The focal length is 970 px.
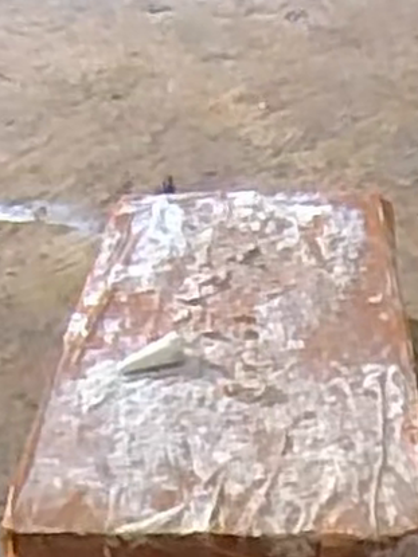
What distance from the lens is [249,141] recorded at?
0.87 metres

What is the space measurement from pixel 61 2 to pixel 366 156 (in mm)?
520

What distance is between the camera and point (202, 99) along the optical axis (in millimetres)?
946

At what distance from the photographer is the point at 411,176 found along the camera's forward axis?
31.85 inches

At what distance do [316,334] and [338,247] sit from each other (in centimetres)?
8.0

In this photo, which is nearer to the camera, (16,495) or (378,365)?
(16,495)

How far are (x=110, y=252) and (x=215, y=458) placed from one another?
18.0 centimetres

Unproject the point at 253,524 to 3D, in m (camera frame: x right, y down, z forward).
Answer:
(0.019, 0.102, 0.402)

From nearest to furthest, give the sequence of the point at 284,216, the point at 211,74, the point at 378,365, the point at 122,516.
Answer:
the point at 122,516 → the point at 378,365 → the point at 284,216 → the point at 211,74

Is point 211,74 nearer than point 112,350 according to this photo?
No

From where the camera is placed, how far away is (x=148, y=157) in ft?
2.82

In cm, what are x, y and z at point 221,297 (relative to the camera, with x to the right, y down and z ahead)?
(0.7, 1.0, 53.0)

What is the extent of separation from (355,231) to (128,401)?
0.19 m

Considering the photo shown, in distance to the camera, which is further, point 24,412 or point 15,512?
point 24,412

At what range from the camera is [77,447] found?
0.44 meters

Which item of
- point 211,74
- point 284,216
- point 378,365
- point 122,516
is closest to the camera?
point 122,516

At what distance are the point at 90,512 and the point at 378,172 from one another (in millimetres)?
486

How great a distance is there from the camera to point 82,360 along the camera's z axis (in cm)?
49.4

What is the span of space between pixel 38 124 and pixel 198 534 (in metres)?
0.60

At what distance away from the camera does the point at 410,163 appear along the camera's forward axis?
2.723ft

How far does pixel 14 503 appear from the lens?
0.42 m

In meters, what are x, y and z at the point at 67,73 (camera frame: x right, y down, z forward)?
(-0.145, -0.213, 1.013)

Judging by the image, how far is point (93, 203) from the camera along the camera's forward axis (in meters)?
0.80
